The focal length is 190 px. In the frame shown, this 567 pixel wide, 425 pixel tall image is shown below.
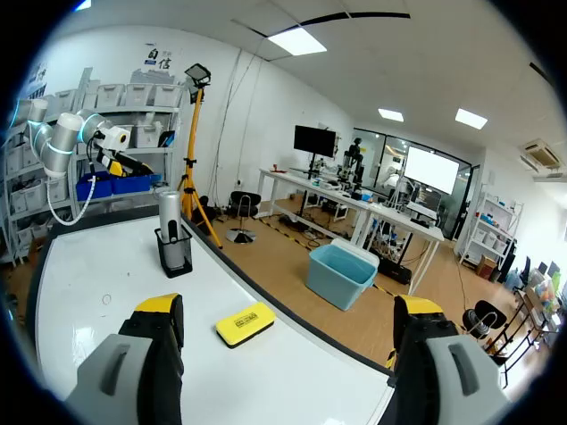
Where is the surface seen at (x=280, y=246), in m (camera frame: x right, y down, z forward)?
(-0.032, 0.402, 2.184)

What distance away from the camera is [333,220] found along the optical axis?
3.469 meters

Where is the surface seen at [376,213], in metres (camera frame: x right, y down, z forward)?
(0.850, 0.009, 1.580)

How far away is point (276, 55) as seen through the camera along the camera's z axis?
2.299 metres

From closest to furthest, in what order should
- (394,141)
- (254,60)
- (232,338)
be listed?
(232,338) → (254,60) → (394,141)

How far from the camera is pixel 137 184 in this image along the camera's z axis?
1.417 metres

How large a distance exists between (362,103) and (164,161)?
430.5cm

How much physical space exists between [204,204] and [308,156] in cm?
280.3

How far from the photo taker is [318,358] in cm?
25.3

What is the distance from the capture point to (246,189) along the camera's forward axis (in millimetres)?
3260

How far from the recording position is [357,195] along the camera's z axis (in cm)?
184.5

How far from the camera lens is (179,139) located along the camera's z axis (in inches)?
80.05

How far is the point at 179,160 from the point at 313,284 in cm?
217.0

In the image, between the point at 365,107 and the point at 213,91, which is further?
the point at 365,107

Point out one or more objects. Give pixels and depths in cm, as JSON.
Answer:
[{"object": "probe", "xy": [169, 217], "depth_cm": 35.2}, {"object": "eraser", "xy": [244, 324], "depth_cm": 27.9}]

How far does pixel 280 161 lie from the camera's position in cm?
362.6

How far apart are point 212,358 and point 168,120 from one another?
2.302 m

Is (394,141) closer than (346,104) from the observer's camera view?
No
